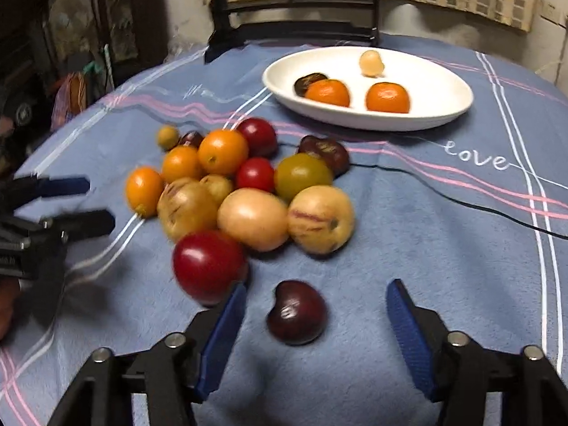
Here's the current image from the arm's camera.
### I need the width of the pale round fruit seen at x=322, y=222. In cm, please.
3.9 cm

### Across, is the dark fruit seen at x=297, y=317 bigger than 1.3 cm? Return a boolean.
True

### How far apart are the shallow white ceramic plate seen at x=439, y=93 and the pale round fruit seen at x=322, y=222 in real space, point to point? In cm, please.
27.4 cm

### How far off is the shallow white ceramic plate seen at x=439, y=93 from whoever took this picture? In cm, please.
30.8 cm

